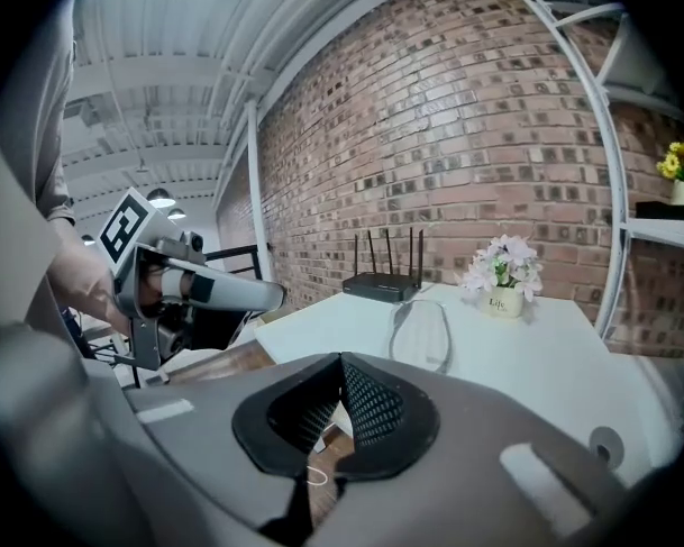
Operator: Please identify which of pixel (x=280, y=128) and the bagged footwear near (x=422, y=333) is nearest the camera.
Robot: It looks like the bagged footwear near (x=422, y=333) is nearer.
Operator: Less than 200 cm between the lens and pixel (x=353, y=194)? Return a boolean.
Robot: true
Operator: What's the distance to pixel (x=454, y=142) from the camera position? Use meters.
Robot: Close to 0.450 m.
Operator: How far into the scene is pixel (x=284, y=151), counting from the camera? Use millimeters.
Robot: It's roughly 1200 mm from the lens.
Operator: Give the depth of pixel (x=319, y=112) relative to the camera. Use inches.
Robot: Roughly 33.0 in from the viewpoint.
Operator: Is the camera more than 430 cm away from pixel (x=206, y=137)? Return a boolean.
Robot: false
